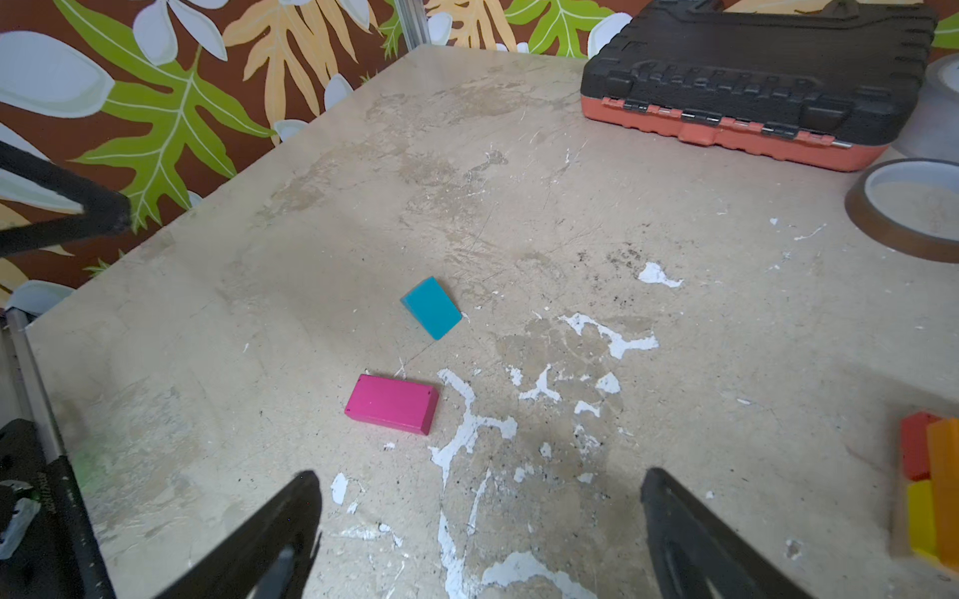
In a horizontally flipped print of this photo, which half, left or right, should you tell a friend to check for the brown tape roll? left
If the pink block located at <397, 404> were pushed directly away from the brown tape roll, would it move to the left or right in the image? left
